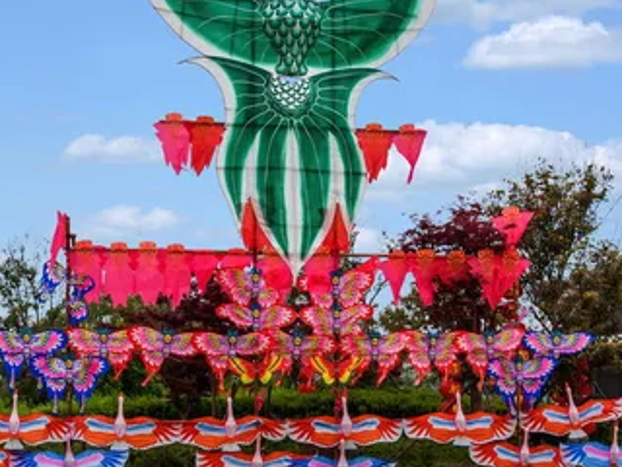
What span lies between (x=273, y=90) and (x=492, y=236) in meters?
5.63

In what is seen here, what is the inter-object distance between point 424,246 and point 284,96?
16.5 ft

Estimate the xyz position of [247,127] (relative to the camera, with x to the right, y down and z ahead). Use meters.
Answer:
(-0.96, -1.62, 18.38)

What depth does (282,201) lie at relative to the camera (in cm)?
1837

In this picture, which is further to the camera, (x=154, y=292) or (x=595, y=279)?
(x=595, y=279)

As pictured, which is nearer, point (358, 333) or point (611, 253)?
point (358, 333)

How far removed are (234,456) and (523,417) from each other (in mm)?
4457

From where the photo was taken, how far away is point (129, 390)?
26.4 m

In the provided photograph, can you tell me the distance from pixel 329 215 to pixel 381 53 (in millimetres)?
2719

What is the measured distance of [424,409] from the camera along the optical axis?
23401mm

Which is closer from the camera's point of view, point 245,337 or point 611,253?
point 245,337

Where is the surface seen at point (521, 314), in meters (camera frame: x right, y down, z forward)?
(4.26, 1.63, 24.80)

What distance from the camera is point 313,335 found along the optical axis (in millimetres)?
17922

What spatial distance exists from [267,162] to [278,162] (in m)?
0.18

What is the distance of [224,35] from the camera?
18.4m

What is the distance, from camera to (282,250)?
18310 millimetres

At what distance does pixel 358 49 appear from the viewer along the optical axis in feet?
62.1

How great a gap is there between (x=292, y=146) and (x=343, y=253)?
1.82 meters

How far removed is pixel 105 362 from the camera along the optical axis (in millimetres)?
17835

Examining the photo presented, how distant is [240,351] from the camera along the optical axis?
17.7 metres

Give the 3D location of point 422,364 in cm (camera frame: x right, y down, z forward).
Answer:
(167, 196, 1826)
